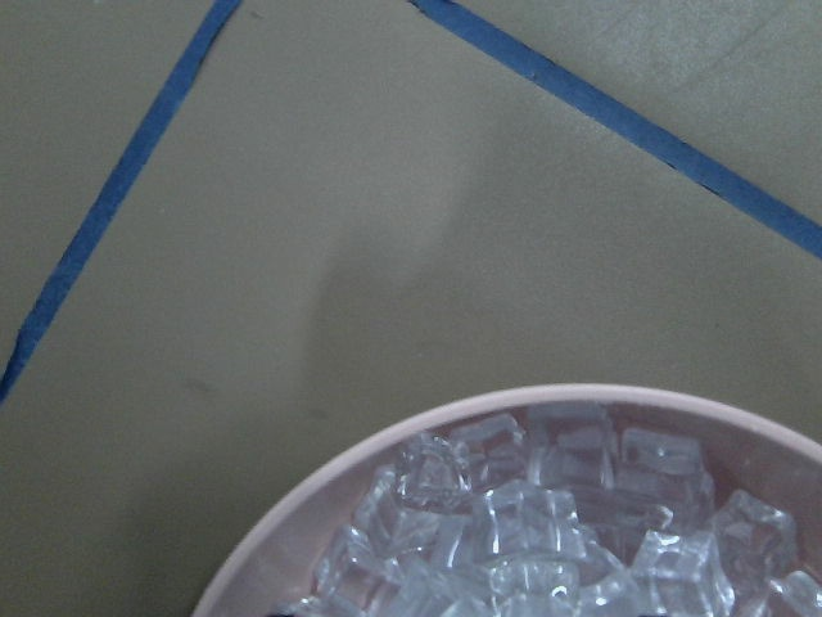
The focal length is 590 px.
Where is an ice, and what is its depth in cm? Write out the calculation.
Pixel: (677, 568)
Edge pixels: (632, 573), (723, 573)
Apparent size = 723 - 632 = 91 px
Actual size ≈ 2.6 cm
Distance from the camera = focal length * actual size / apparent size = 590 * 2.6 / 91 = 16.9 cm
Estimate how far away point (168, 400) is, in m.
0.235
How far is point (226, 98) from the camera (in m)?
0.229
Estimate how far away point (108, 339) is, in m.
0.236
